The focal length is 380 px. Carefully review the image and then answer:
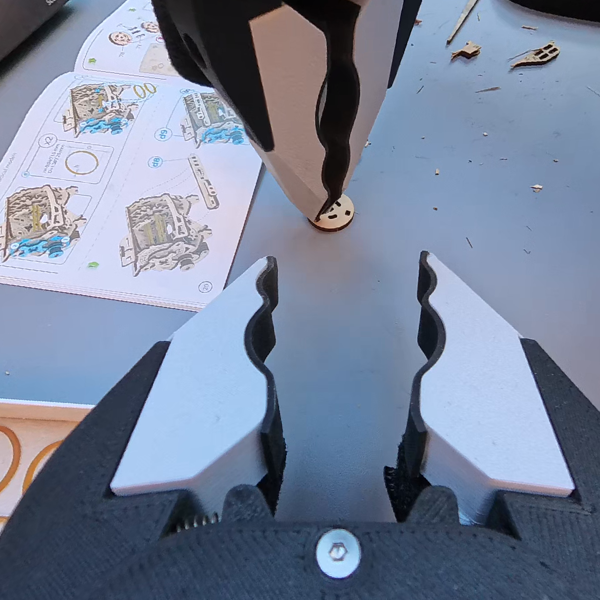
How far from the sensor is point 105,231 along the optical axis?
20.9 cm

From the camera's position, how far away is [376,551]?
0.050m

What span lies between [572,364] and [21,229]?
10.93 inches

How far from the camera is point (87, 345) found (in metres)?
0.181

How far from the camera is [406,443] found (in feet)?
0.252

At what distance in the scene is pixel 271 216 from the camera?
8.11 inches

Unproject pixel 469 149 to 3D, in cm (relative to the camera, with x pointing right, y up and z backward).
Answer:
(10.7, 9.3, -21.8)

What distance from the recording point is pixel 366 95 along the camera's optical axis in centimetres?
14.2

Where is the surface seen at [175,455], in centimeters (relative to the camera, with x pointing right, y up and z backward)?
(-2.1, -2.8, -7.1)

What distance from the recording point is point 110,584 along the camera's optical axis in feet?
0.171

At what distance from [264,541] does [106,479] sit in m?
0.031

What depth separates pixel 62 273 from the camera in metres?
0.199

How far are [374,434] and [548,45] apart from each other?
31.0cm

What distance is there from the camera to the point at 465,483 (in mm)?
62

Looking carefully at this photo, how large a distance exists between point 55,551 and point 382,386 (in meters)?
0.123

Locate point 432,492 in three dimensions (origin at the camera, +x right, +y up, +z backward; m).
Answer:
(0.022, -0.031, -0.059)
